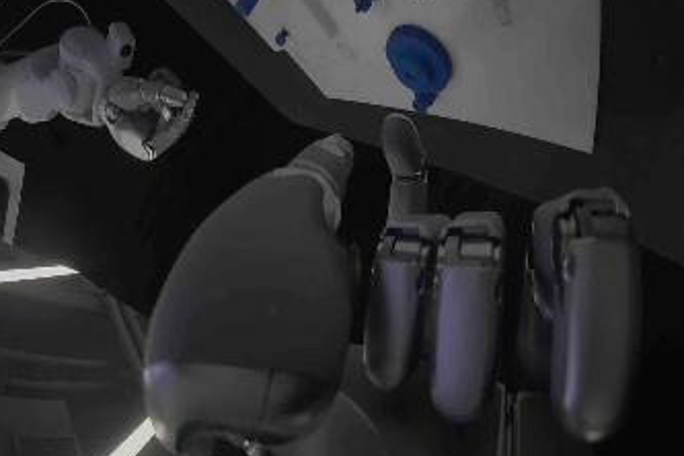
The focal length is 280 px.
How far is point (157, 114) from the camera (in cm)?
32.6
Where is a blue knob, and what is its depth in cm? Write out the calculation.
Position in the image: (418, 64)
Opposite edges: (398, 26), (439, 91)
Size in the image = √((439 − 398)² + (91 − 26)²) = 77 px
True size ≈ 5.7 cm
Depth = focal length × true size / size in the image = 280 × 5.7 / 77 = 20.7 cm
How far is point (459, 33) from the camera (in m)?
0.18
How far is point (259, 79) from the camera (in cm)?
63.2
